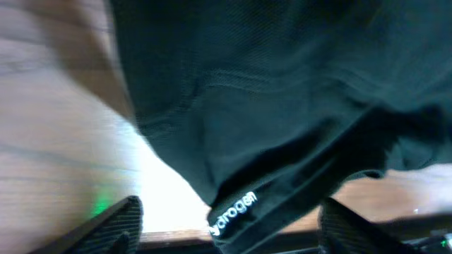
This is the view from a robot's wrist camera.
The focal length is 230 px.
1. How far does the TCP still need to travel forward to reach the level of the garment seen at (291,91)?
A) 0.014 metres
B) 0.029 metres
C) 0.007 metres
B)
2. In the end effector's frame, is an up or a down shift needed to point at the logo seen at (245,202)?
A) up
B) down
B)
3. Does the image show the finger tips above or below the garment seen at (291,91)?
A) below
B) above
A)
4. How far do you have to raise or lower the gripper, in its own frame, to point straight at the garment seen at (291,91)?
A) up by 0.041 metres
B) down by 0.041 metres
A)
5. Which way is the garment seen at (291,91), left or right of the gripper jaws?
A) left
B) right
B)
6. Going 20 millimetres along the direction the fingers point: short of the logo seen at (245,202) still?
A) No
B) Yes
B)
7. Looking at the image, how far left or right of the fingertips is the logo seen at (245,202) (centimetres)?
right by 1.2 centimetres
